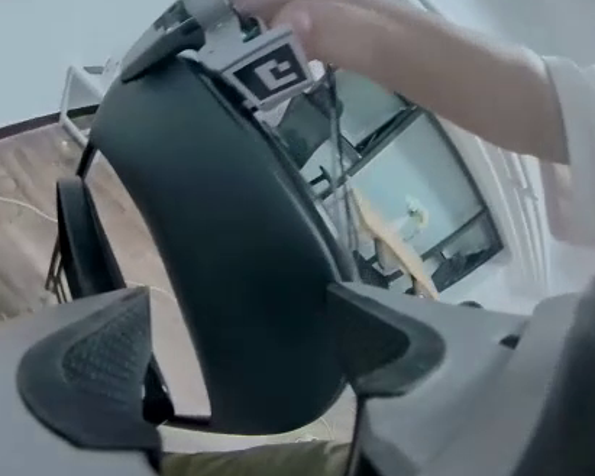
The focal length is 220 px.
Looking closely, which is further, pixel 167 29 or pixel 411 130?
pixel 411 130

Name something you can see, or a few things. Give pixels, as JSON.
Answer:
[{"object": "broad black seat panel", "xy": [216, 224]}]

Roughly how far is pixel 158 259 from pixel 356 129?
2.378m

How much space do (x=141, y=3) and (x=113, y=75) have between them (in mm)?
512

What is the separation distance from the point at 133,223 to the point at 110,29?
3.840 feet

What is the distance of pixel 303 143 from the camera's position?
1.781 meters

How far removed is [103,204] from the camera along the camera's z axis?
856mm

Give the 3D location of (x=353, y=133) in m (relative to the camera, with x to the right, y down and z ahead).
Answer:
(0.700, -1.166, 2.367)

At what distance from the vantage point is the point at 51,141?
0.652 m

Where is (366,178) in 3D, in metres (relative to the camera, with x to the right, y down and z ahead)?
(0.825, -0.658, 2.503)

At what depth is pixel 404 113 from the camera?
2.096 m

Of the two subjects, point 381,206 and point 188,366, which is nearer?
point 188,366

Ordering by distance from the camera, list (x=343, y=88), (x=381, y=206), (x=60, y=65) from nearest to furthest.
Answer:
(x=60, y=65)
(x=343, y=88)
(x=381, y=206)

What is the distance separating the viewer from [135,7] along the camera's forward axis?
556 millimetres

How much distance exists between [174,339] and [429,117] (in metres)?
2.912

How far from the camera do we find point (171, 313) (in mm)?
956

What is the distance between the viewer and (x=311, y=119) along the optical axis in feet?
5.481

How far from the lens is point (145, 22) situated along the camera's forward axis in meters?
0.709
